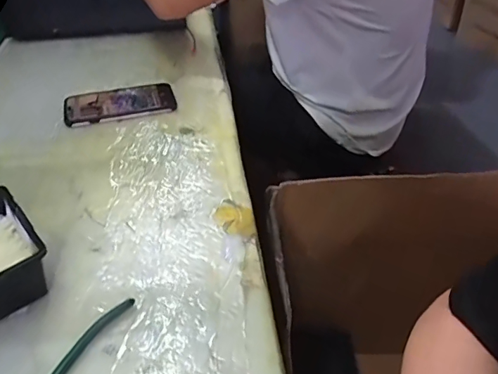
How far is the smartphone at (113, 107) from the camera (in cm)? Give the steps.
Opposite edges: (63, 112), (174, 96)
Physical size across the line of sight ≈ 17.0 cm
Size in pixels = √((174 - 63)² + (112 - 96)²) = 112 px
Focal length ≈ 450 px
Distance = focal length · physical size / size in pixels = 450 · 17.0 / 112 = 68.3 cm
